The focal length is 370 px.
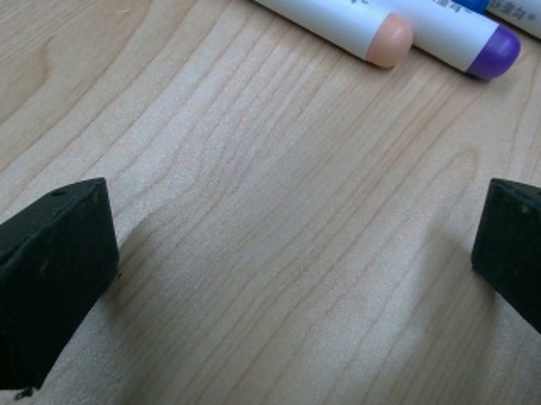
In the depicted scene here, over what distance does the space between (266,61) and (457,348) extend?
0.098 metres

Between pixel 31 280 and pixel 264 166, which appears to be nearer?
pixel 31 280

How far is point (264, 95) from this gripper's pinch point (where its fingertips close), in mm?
37

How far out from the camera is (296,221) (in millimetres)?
98

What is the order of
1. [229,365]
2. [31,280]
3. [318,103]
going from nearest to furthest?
1. [31,280]
2. [229,365]
3. [318,103]

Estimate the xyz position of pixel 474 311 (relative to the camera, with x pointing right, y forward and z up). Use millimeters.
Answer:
(50, 90, -27)

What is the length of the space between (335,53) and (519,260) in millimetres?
84

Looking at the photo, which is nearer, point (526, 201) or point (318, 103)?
point (526, 201)

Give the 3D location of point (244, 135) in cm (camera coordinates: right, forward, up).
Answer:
(-0.8, 10.8, 2.0)

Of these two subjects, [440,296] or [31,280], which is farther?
[440,296]

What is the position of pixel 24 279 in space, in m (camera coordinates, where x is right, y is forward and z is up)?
(-0.036, 0.052, -0.011)

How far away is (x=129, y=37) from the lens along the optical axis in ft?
0.402

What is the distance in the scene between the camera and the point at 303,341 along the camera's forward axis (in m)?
0.087

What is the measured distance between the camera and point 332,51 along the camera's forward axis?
12.1 cm

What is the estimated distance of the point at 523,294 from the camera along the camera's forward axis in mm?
70

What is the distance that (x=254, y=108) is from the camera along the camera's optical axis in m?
0.112

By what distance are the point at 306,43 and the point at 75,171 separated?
83mm

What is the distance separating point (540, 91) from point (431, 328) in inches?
3.35

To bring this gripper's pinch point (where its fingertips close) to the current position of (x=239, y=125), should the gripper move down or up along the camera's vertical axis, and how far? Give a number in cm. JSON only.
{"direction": "up", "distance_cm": 2.5}

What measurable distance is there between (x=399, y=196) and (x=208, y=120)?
0.060m

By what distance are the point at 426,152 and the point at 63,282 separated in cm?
9.7

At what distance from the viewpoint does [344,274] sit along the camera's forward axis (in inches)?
3.67

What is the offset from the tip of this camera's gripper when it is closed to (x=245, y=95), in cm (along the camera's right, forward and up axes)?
(-1.7, 0.3, 3.6)

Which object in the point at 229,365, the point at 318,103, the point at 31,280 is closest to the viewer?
the point at 31,280

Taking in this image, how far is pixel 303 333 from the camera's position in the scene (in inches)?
3.45

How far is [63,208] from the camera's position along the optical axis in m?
0.063

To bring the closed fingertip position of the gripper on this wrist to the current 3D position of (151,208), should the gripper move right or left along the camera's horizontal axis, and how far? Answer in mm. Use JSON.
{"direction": "left", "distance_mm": 42}
